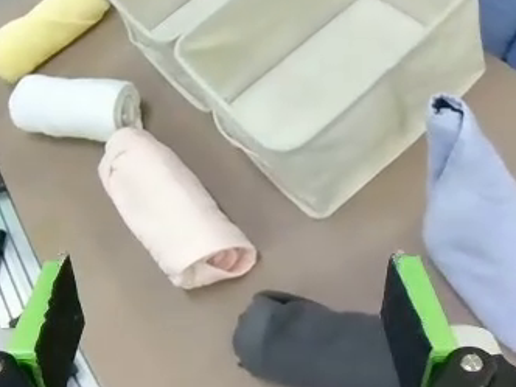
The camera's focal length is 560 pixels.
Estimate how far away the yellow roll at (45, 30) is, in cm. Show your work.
Actual size: about 8.5 cm
Edge pixels: (31, 10), (60, 51)
Size in the image = sqrt((60 - 31)^2 + (51 - 10)^2) = 50 px
Depth = focal length * actual size / size in the image = 560 * 8.5 / 50 = 95.2 cm
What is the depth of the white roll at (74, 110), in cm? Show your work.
Actual size: about 7.9 cm
Edge pixels: (73, 137), (76, 80)
Size in the image = sqrt((76 - 73)^2 + (137 - 80)^2) = 57 px
Depth = focal length * actual size / size in the image = 560 * 7.9 / 57 = 77.6 cm
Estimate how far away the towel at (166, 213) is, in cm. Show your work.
Actual size: about 9.1 cm
Edge pixels: (137, 238), (200, 186)
Size in the image = sqrt((200 - 137)^2 + (238 - 186)^2) = 82 px
Depth = focal length * actual size / size in the image = 560 * 9.1 / 82 = 62.1 cm
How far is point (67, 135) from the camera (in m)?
0.774
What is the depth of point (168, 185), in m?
0.610
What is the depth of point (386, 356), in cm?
43.1
